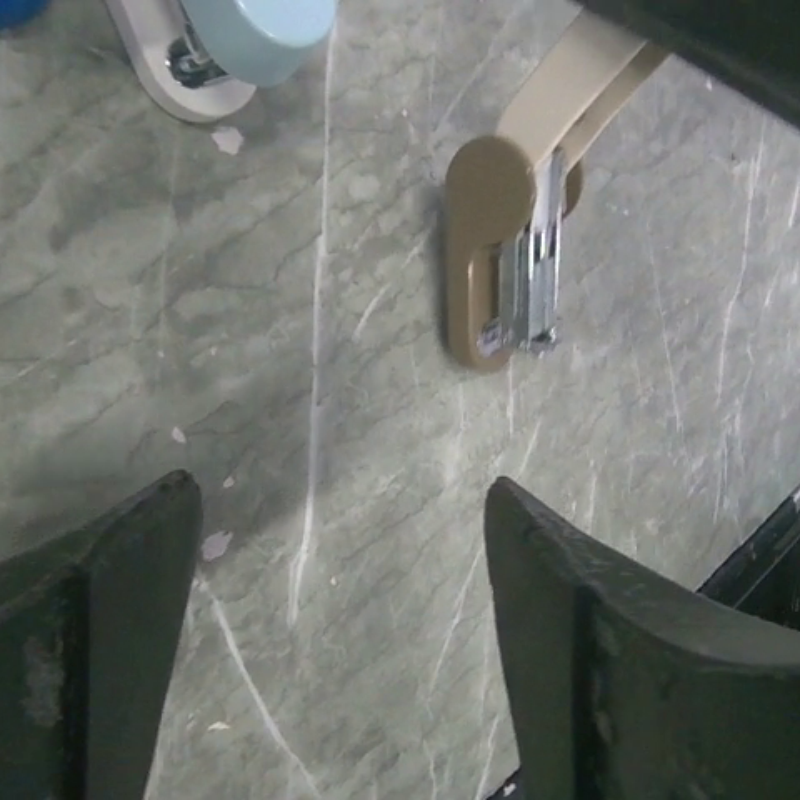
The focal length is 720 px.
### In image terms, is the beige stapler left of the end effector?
no

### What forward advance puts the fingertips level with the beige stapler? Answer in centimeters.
7.2 cm

